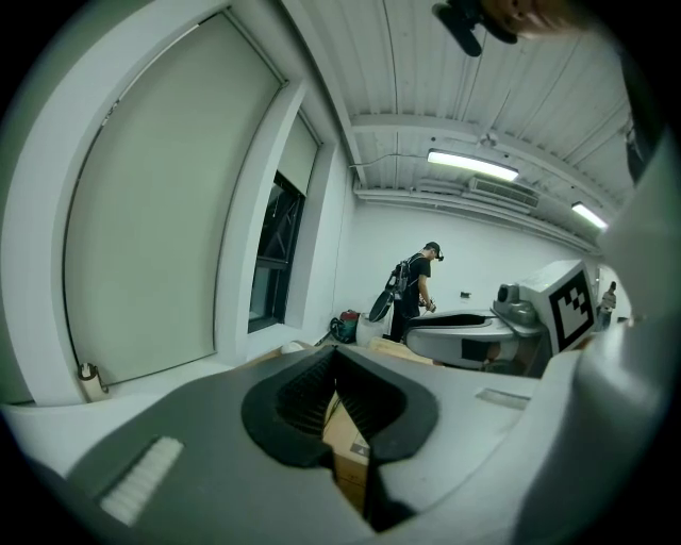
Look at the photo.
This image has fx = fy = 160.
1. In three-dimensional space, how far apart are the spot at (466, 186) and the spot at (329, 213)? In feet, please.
8.0 ft
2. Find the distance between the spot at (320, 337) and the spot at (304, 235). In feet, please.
5.0 ft
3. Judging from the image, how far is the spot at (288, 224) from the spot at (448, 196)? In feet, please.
8.3 ft
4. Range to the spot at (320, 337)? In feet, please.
7.5 ft
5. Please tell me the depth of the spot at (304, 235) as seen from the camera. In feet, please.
5.5 ft
